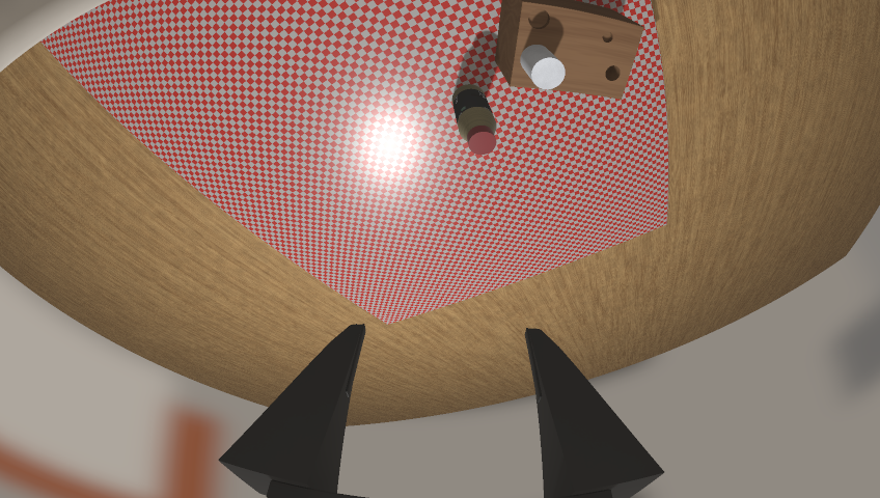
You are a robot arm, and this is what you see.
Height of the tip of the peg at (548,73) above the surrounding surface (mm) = 39
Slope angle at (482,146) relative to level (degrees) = 0
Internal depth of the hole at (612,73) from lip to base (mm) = 24
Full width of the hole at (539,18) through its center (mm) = 22
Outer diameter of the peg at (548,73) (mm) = 33
